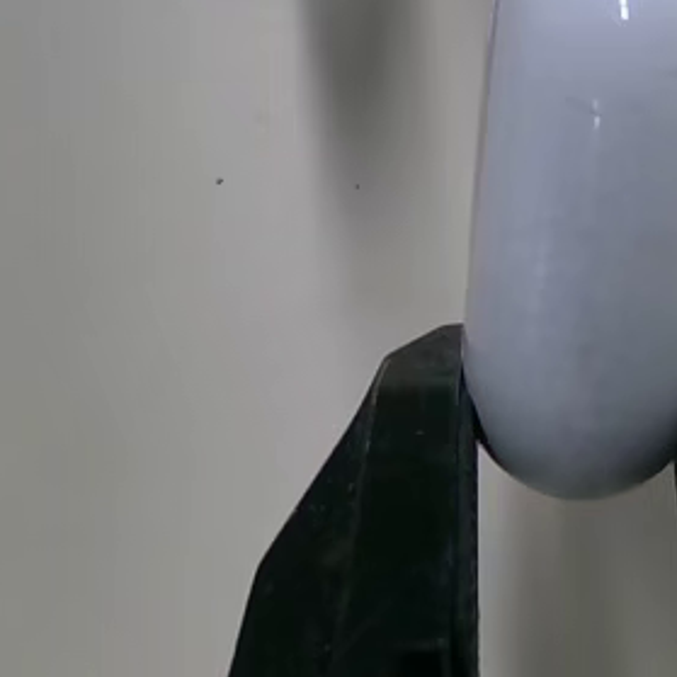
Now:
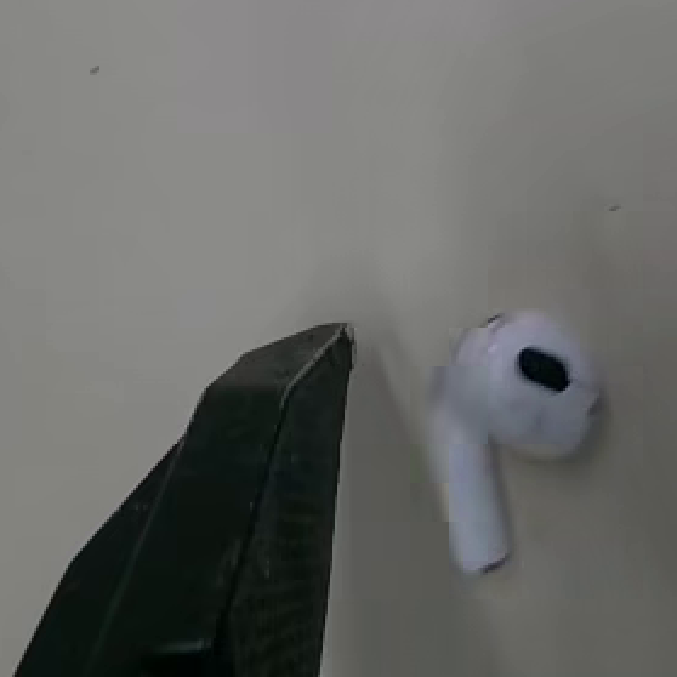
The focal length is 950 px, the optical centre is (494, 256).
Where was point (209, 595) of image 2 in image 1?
on the gripper
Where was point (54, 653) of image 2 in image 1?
on the gripper
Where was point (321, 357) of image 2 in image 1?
on the gripper
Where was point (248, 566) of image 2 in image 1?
on the gripper
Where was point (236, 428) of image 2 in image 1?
on the gripper
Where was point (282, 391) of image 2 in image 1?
on the gripper
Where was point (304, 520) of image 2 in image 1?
on the gripper
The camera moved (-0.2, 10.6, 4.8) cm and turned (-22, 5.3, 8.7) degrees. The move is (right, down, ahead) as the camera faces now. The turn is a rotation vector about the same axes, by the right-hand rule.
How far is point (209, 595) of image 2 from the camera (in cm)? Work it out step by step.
Match in image 1: it moves with the camera, so can't triangulate
Depth by eye ≈ 6.1 cm
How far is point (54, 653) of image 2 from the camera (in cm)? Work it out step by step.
Match in image 1: it moves with the camera, so can't triangulate
Depth by eye ≈ 6.1 cm
